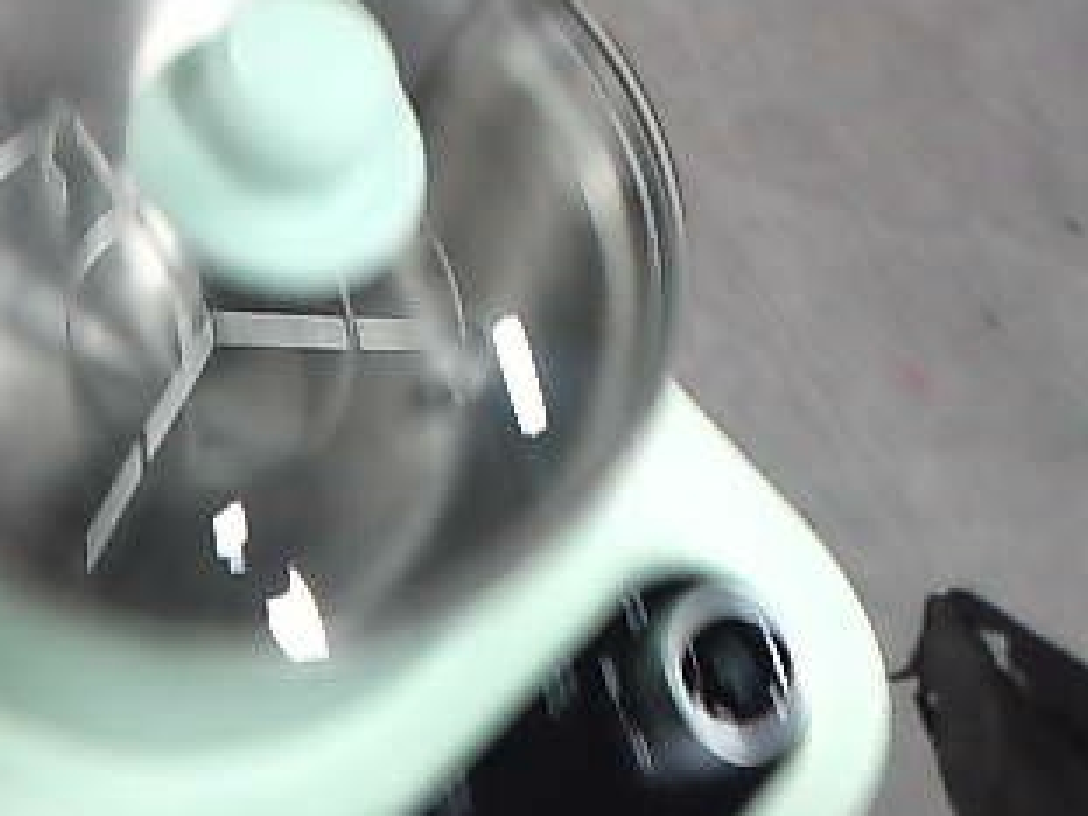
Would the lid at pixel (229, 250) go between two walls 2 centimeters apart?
No.
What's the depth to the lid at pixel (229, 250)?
About 249 millimeters.
